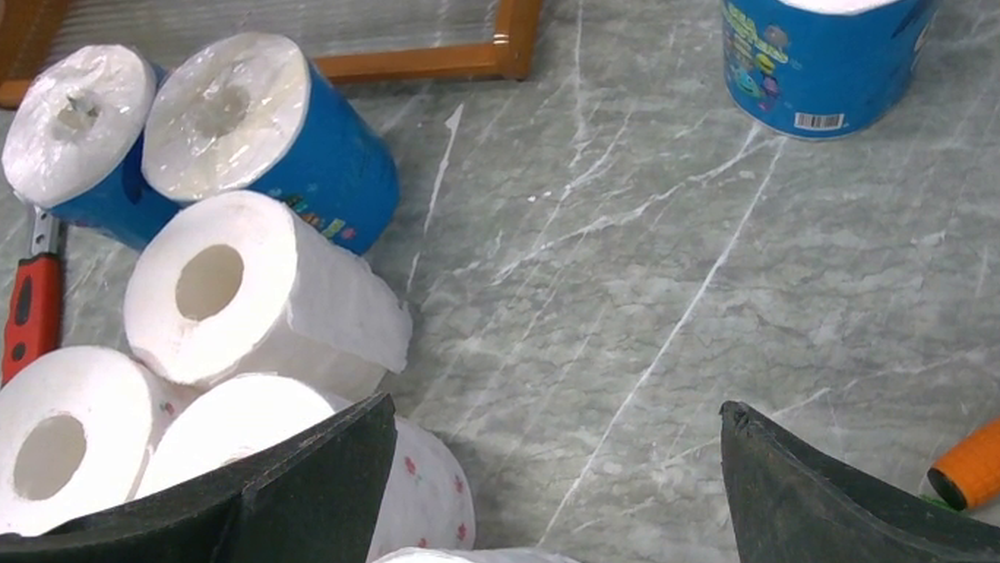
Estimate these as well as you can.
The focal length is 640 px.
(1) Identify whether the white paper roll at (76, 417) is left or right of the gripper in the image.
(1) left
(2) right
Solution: (1) left
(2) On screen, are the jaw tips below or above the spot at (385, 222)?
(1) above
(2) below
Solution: (2) below
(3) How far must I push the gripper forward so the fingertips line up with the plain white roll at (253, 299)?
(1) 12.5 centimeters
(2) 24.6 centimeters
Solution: (1) 12.5 centimeters
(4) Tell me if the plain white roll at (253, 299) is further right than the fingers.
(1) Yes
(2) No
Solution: (2) No
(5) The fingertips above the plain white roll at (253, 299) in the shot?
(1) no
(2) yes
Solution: (1) no
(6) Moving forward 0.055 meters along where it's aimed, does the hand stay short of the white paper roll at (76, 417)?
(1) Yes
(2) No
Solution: (1) Yes
